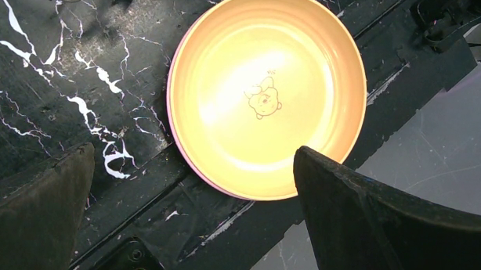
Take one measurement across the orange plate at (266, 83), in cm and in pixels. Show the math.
True size ≈ 20.0 cm
Opposite edges: (182, 153), (348, 33)
Size in pixels = √((348 − 182)² + (153 − 33)²) = 205 px
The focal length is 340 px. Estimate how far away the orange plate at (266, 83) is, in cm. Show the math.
Depth = focal length × true size / size in pixels = 340 × 20.0 / 205 = 33.2 cm
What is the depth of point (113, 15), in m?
0.32
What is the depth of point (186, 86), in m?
0.31
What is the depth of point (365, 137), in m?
0.39
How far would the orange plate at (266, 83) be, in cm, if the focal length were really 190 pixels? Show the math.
Depth = focal length × true size / size in pixels = 190 × 20.0 / 205 = 18.5 cm
